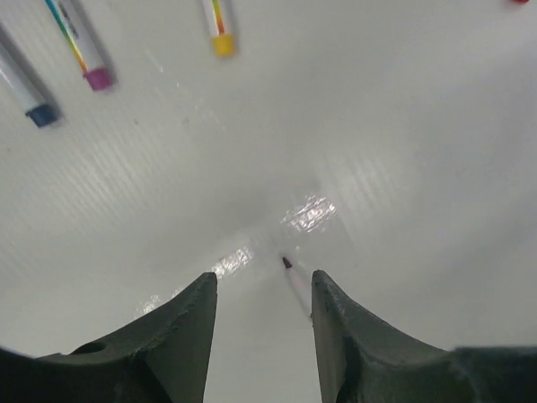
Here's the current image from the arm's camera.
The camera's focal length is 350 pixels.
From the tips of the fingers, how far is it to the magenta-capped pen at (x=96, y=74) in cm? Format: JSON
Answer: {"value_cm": 11.5}
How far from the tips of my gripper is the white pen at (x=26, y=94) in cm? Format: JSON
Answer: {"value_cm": 13.0}
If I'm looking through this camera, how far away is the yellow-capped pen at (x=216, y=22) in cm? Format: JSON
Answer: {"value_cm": 15.3}
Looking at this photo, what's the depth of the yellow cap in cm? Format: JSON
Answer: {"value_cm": 15.6}
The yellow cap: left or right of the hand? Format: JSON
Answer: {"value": "left"}
